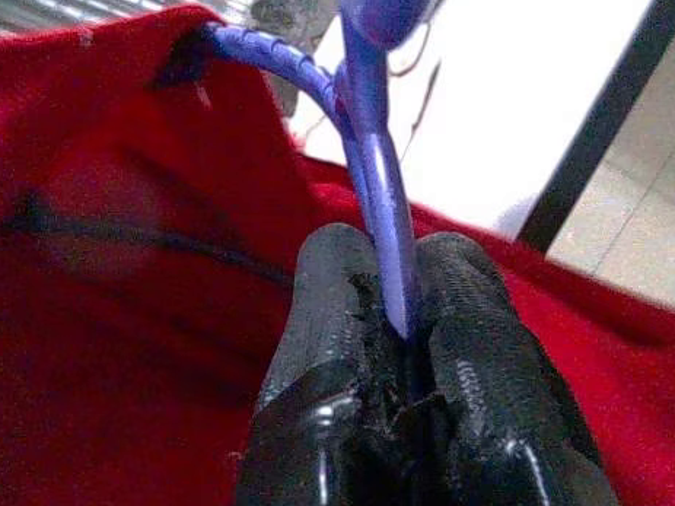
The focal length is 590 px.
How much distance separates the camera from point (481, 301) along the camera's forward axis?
0.228 ft

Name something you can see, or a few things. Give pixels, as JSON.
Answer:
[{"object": "purple wire hanger", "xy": [373, 98]}]

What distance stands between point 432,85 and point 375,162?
39.5cm

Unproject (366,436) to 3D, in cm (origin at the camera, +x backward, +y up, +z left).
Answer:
(-5.8, -1.8, -0.3)

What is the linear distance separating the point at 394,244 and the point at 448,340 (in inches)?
0.54

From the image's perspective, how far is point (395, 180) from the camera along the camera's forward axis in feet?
0.244

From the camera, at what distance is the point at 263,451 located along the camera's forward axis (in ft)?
0.194

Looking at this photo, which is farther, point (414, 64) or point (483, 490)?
point (414, 64)

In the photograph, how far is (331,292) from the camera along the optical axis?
0.070 m

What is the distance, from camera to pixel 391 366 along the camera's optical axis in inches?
2.59

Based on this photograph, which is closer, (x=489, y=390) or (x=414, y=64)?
(x=489, y=390)

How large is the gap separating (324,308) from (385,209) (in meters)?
0.015

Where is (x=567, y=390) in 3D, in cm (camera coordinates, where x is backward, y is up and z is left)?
(-6.3, -1.5, -2.5)

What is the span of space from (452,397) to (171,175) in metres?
0.120

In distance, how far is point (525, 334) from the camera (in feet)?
0.219

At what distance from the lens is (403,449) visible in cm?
6.1

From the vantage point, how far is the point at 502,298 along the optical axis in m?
0.073
